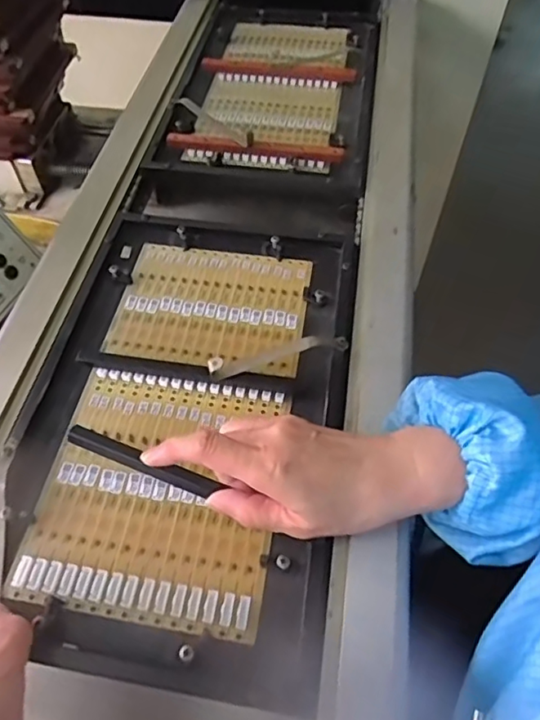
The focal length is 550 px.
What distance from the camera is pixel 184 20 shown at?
0.718 m

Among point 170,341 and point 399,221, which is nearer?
point 170,341

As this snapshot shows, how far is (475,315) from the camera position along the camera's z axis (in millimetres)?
2034

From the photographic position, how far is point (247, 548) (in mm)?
362

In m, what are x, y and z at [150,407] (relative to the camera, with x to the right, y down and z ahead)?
(-0.091, 0.036, 0.421)

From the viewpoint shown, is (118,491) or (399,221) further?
(399,221)

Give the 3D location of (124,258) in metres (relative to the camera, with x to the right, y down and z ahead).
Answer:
(-0.136, -0.095, 0.507)

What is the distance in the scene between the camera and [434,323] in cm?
203.5

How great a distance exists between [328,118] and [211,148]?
5.75 inches

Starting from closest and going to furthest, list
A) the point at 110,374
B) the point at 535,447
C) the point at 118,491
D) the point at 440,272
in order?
the point at 535,447
the point at 118,491
the point at 110,374
the point at 440,272

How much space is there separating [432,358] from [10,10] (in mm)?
1806

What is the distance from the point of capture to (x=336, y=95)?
25.30 inches

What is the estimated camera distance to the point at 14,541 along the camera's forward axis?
36.3 cm

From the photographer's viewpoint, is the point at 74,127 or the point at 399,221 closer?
the point at 399,221

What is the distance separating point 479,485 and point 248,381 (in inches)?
6.98

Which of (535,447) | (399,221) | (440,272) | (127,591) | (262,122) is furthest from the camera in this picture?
(440,272)

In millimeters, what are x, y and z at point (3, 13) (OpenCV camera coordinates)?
(-305, -397, 606)

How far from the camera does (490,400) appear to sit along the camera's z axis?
326 millimetres

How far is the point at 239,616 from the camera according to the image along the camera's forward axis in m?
0.340

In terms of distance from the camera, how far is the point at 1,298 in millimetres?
548

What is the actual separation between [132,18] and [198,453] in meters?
0.877

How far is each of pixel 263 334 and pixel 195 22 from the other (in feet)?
1.678

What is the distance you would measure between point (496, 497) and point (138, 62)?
0.954 m
